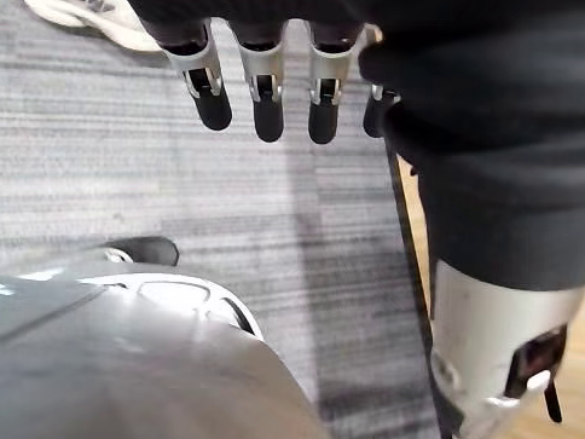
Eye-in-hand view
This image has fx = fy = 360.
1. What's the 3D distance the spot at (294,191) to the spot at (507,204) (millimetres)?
881 mm
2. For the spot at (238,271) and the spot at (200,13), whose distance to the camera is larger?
the spot at (238,271)
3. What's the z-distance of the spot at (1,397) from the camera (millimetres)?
111 mm
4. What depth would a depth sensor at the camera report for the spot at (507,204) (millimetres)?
59 mm
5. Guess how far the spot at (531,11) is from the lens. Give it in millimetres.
44 mm
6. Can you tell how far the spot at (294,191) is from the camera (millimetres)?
937 mm
